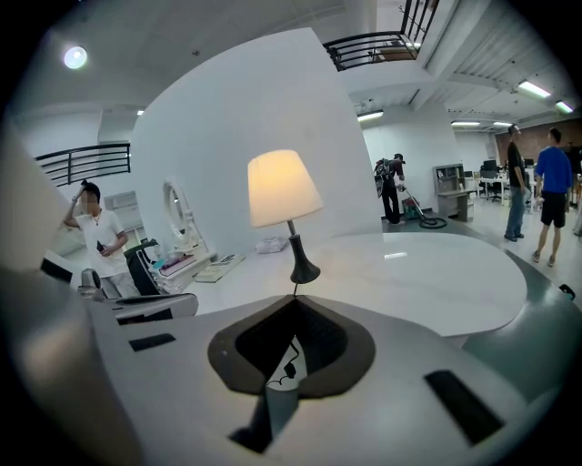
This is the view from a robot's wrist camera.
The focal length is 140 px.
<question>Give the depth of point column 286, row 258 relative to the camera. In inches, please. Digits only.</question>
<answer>24.1</answer>
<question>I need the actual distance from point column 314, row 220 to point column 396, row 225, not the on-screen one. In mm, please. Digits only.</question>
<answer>2863</answer>
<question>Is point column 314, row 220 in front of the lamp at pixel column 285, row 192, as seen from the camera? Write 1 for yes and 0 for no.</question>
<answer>0</answer>
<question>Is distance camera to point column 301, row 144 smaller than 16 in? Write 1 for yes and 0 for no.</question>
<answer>0</answer>
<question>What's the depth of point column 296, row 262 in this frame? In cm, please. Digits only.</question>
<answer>42.3</answer>
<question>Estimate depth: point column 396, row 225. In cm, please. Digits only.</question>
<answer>261.6</answer>
